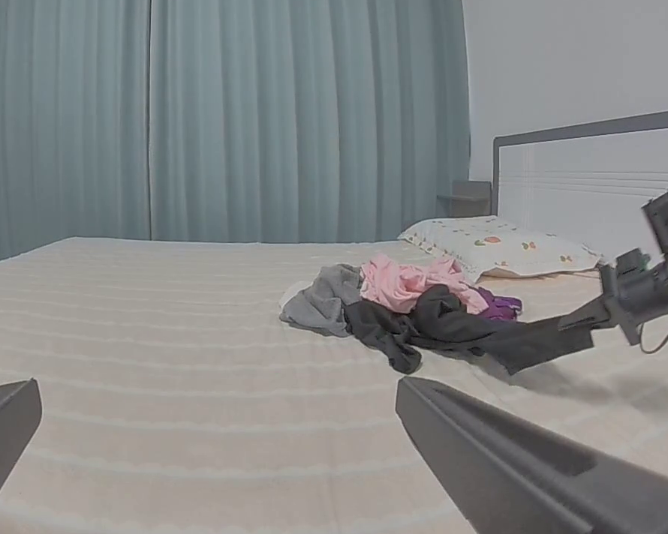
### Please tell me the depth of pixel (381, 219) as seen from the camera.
That's 205.6 cm.

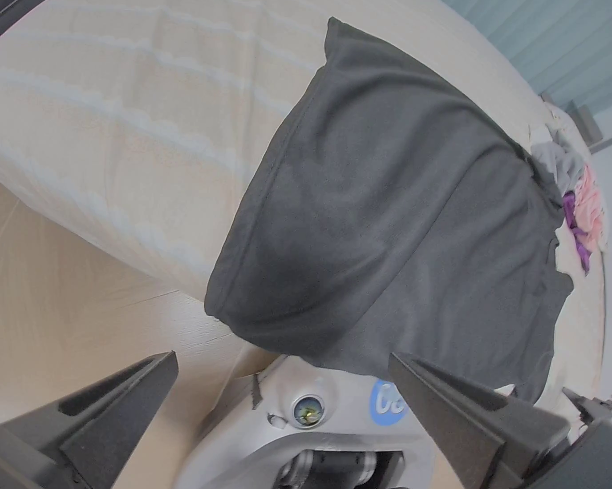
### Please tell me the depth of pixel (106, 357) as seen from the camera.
That's 39.1 cm.

